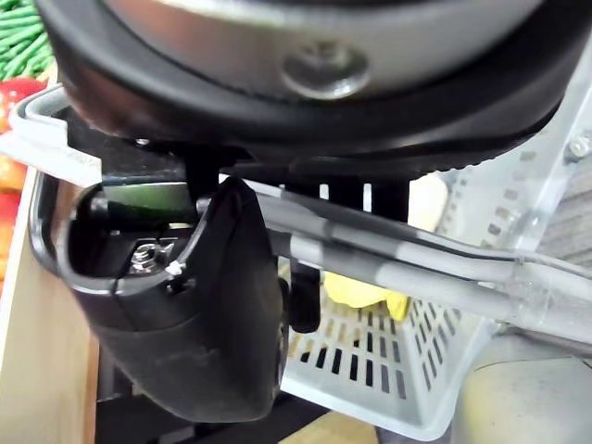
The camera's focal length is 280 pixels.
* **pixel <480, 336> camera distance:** 18 centimeters
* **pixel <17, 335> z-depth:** 20 centimeters
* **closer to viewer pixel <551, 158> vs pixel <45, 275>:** pixel <551, 158>
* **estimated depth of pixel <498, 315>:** 7 centimeters
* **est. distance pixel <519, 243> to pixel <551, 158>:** 5 centimeters
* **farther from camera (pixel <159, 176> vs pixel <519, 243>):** pixel <519, 243>
